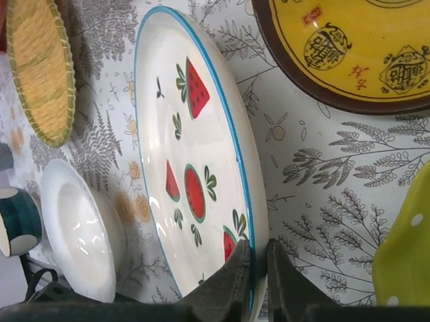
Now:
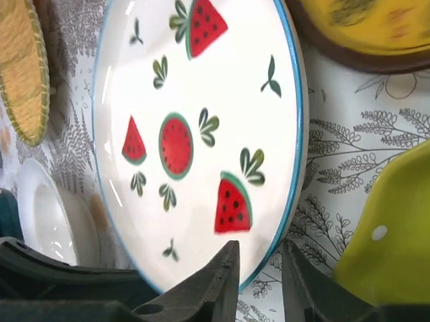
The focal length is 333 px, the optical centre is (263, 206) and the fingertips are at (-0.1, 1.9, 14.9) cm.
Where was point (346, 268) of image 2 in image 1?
[387, 249]
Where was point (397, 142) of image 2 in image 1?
[428, 142]
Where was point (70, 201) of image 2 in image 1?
[99, 201]
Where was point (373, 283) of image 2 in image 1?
[410, 260]
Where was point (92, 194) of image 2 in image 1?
[118, 191]
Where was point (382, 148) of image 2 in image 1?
[414, 147]
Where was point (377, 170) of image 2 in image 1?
[409, 166]
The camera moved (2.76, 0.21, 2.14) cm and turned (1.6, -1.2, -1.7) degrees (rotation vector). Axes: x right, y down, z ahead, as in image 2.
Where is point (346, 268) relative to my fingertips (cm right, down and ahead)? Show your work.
Match in image 1: (387, 249)
Lens distortion: small
Corrected for the turn = (387, 249) rotated by (-1.6, 1.2, 1.7) degrees = (394, 263)
Shift in x = 394 - 346 = 48 px
Pixels from centre = 394 - 263 = 131 px
Depth = (focal length * move right - pixels from centre * move ahead) / shift = (333 * 2.76 - 131 * 2.14) / 48 = (919.08 - 280.34) / 48 = 638.74 / 48 = 13.3 cm
Right of the camera = (x - centre x) * depth / focal length = (346 - 263) * 13.3 / 333 = 3.3 cm
Down from the camera = (y - centre y) * depth / focal length = (268 - 206) * 13.3 / 333 = 2.5 cm
Offset = (right, down, depth) - fingertips = (3.3, 2.5, 13.3) - (-0.1, 1.9, 14.9) = (3.4, 0.6, -1.6) cm
Would the fingertips close on that exact spot? maybe
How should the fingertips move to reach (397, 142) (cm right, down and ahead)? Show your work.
Match in image 1: (428, 142)
Lens distortion: small
Corrected for the turn = (428, 142) rotated by (-1.6, 1.2, 1.7) degrees = (438, 156)
Shift in x = 438 - 397 = 41 px
Pixels from centre = 438 - 263 = 175 px
Depth = (focal length * move right - pixels from centre * move ahead) / shift = (333 * 2.76 - 175 * 2.14) / 41 = (919.08 - 374.5) / 41 = 544.58 / 41 = 13.3 cm
Right of the camera = (x - centre x) * depth / focal length = (397 - 263) * 13.3 / 333 = 5.4 cm
Down from the camera = (y - centre y) * depth / focal length = (142 - 206) * 13.3 / 333 = -2.6 cm
Offset = (right, down, depth) - fingertips = (5.4, -2.6, 13.3) - (-0.1, 1.9, 14.9) = (5.5, -4.5, -1.6) cm
Would the fingertips close on that exact spot? no
